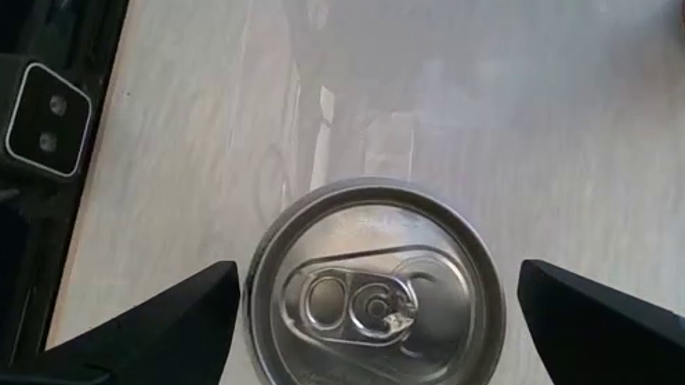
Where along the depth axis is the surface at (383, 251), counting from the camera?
about 9.2 centimetres
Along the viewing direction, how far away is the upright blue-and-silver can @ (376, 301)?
about 9.0 centimetres
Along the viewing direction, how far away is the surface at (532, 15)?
about 24.9 centimetres
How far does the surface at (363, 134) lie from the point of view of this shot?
about 23.5 centimetres
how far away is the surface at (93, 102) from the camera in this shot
about 23.2 centimetres
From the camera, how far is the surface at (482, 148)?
about 23.3 centimetres
